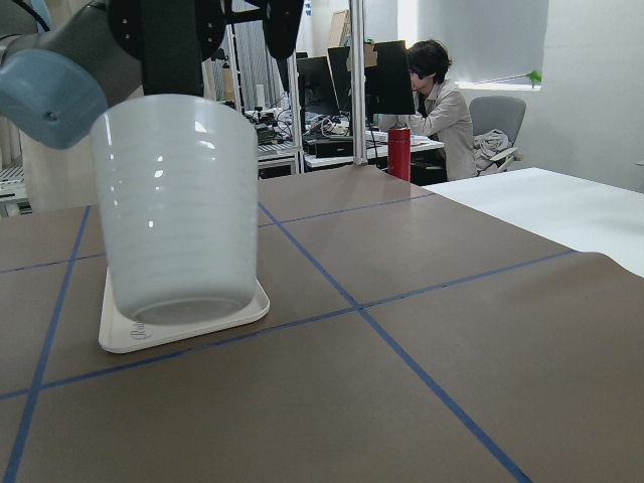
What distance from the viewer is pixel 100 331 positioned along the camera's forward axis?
1.989ft

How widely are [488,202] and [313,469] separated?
3.710ft

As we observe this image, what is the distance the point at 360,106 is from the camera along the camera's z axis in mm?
1383

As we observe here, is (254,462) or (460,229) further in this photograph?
(460,229)

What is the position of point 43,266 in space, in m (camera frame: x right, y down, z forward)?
(-0.510, 0.048, 0.849)

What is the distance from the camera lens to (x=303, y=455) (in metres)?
0.41

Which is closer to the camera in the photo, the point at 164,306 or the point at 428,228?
the point at 164,306

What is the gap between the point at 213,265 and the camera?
0.22 m

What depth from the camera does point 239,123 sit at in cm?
24.7

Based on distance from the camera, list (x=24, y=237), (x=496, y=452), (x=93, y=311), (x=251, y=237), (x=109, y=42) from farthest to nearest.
1. (x=24, y=237)
2. (x=93, y=311)
3. (x=496, y=452)
4. (x=109, y=42)
5. (x=251, y=237)

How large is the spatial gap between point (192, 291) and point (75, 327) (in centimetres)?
52.1

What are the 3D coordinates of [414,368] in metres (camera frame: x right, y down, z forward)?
(0.100, 0.142, 0.512)

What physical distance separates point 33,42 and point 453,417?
46.7 cm

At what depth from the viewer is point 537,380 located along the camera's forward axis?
481mm

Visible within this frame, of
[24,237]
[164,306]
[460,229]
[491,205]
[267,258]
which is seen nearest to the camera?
[164,306]

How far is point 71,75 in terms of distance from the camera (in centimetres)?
32.1

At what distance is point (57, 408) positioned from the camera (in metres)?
0.49

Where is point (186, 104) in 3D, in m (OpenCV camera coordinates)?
(-0.067, -0.066, 0.227)

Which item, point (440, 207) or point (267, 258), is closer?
point (267, 258)

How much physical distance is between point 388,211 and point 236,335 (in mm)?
527

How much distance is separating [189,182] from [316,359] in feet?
1.19

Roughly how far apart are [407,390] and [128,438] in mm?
276

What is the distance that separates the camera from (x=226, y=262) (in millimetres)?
220
